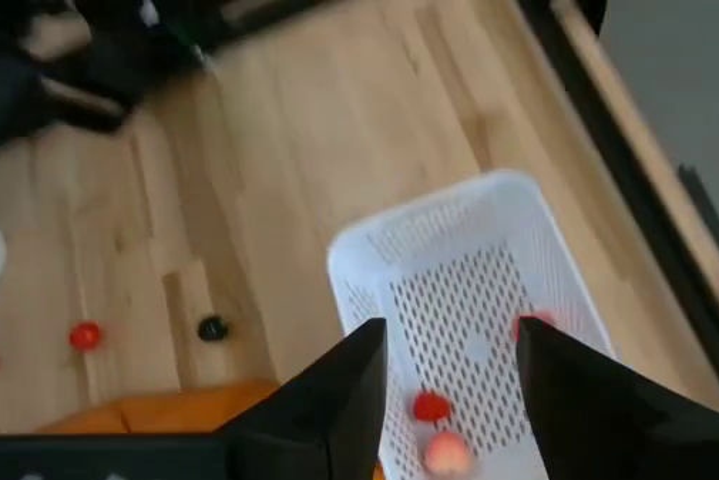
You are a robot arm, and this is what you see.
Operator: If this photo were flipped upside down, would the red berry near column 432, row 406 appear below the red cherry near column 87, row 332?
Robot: no
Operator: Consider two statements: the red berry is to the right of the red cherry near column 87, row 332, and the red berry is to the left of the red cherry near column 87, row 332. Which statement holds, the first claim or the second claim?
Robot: the first claim
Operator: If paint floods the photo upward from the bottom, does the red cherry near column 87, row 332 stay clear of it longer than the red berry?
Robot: yes
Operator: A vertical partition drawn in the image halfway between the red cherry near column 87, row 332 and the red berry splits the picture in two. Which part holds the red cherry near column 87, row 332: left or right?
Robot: left
